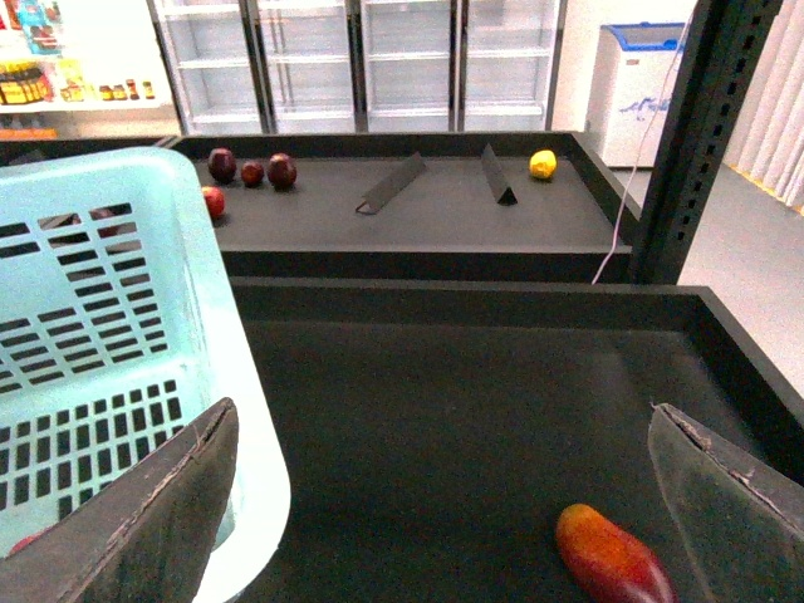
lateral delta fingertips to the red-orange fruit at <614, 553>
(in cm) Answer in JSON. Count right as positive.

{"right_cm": 17.7}

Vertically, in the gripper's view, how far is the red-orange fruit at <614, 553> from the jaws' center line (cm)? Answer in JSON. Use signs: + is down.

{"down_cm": 33.4}

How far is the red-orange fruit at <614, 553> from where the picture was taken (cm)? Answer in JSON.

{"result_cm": 43.4}

